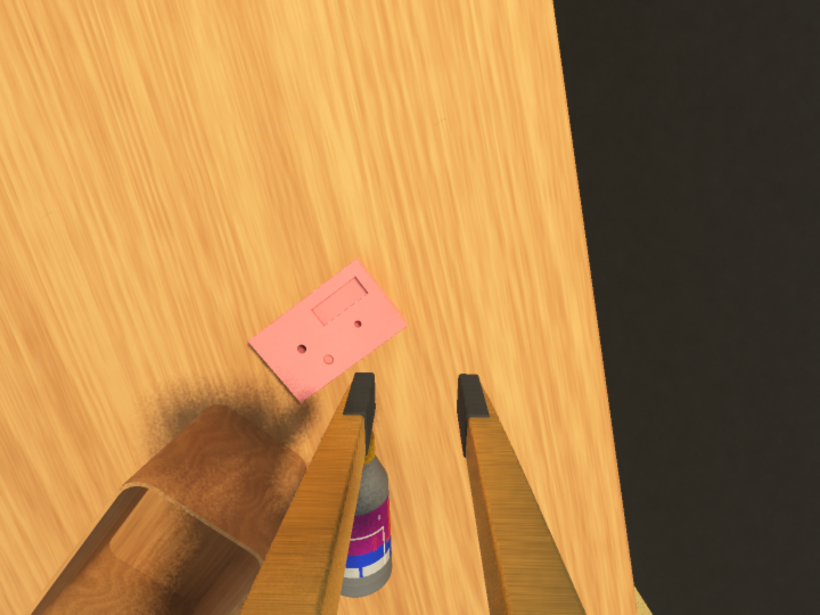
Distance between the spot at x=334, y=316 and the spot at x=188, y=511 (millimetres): 130 mm
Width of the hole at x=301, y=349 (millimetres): 6 mm
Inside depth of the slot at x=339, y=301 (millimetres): 4 mm
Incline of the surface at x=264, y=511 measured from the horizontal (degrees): 90 deg
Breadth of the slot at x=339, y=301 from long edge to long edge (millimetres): 13 mm
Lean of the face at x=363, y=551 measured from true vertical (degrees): 73 deg
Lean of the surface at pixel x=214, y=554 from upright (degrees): 90 deg
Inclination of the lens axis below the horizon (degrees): 79 deg
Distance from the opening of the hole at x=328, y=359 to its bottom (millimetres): 3 mm
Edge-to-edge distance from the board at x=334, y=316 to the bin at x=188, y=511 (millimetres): 40 mm
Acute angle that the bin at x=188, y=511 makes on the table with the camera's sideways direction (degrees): 52 deg
